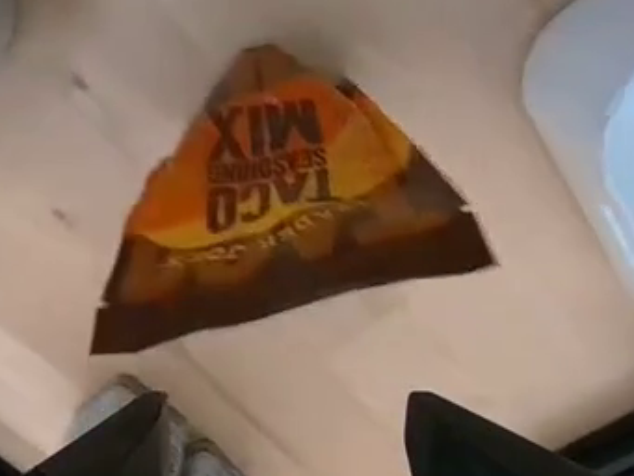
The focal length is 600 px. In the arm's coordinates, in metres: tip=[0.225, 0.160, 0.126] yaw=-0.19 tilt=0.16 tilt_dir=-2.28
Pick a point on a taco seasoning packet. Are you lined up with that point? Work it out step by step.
Taco seasoning packet: pixel (298, 209)
Going straight down, the gripper lands at: (300, 193)
Offset right in the image: about -0.001 m
Offset up in the image: about 0.024 m (as if seen from straight overhead; perspective puts the point's pixel below the landing spot)
Image right, in the arm's axes = (cos(yaw), sin(yaw)) = (cos(-0.19), sin(-0.19)) = (0.982, -0.189)
Image up, in the arm's axes = (-sin(yaw), cos(yaw)) = (0.189, 0.982)
Move = offset right * image right + offset up * image up = -0.001 * (0.982, -0.189) + 0.024 * (0.189, 0.982) = (0.004, 0.024) m
Target = tip + move = (0.225, 0.160) + (0.004, 0.024) = (0.229, 0.184) m
Length of the move = sqrt(0.004^2 + 0.024^2) = 0.024 m
Lined up (within 0.02 m)? 0.024 >= 0.02, so no
